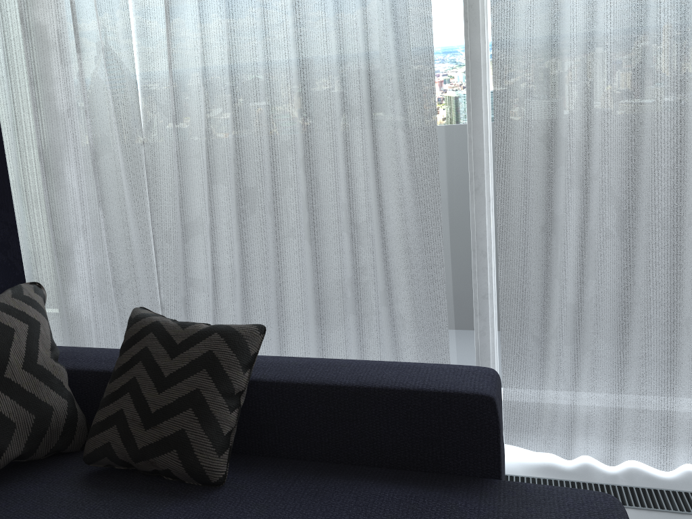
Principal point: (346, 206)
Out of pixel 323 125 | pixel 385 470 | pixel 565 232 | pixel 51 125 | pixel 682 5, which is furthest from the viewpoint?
pixel 51 125

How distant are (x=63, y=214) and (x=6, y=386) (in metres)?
1.05

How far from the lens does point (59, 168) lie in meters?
2.38

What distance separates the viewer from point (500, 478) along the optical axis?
140cm

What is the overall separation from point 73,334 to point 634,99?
2.25 metres

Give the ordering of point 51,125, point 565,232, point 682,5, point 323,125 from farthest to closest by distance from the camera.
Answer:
point 51,125, point 323,125, point 565,232, point 682,5

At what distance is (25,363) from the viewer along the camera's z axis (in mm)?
1537

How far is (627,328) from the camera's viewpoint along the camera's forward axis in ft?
5.97

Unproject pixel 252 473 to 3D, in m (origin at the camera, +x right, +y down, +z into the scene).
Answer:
(-0.23, 0.65, 1.44)

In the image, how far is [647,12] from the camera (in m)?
1.69

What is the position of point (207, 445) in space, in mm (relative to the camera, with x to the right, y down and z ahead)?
(-319, 550, 1376)

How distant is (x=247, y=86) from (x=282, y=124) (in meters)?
0.18

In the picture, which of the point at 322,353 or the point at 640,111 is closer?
the point at 640,111

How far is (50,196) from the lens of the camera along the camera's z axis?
2.37 metres

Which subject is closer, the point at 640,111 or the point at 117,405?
the point at 117,405

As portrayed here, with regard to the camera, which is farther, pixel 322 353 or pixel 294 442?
pixel 322 353

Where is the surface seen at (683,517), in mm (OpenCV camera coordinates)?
(937, 866, 1658)

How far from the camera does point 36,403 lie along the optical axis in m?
1.51

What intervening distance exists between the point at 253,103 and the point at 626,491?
1742 millimetres

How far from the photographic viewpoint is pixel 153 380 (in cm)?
147

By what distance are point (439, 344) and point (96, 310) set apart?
137cm

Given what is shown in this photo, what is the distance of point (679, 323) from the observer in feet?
5.88

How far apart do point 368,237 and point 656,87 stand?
1.01 m
